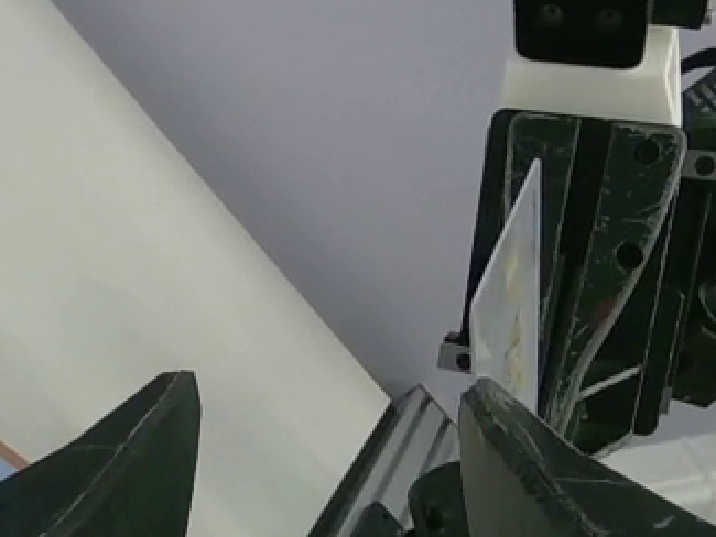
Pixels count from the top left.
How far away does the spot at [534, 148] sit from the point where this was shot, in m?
0.274 m
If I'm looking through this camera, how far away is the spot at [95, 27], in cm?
87.4 cm
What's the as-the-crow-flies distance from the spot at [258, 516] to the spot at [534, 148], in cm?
39.5 cm
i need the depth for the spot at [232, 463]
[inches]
23.7 in
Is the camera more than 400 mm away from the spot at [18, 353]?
yes
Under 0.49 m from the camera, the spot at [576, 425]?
yes
